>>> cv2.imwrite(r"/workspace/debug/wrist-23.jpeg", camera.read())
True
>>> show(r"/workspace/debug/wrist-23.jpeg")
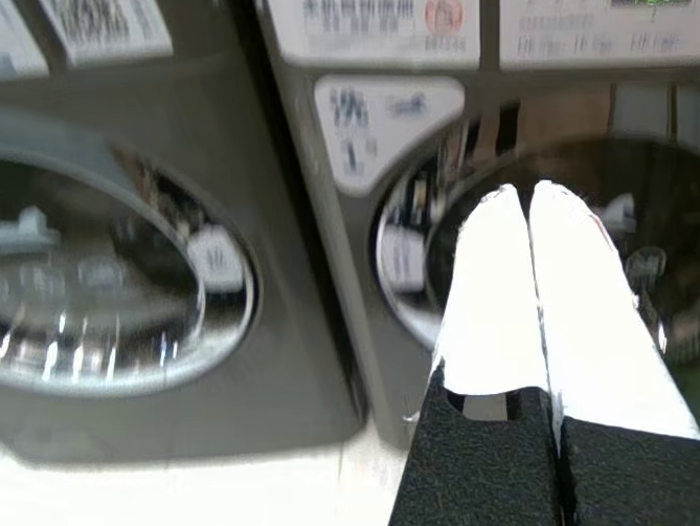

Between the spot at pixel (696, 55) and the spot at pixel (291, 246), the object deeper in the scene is the spot at pixel (291, 246).
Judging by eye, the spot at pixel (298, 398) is 46.4 in from the camera.
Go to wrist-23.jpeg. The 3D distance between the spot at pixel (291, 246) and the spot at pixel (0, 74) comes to 14.4 in.
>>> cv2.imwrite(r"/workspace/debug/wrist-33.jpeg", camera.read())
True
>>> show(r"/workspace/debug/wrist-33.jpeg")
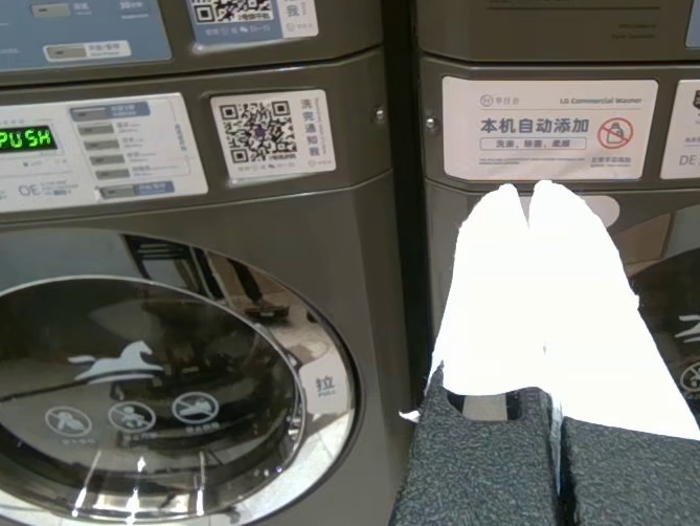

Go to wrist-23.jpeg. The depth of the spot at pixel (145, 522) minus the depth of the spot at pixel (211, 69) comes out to 24.2 in.
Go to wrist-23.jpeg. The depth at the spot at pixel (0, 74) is 27.8 in.
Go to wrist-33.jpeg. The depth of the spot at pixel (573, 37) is 21.0 in.
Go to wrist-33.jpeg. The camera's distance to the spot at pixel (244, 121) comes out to 24.6 in.
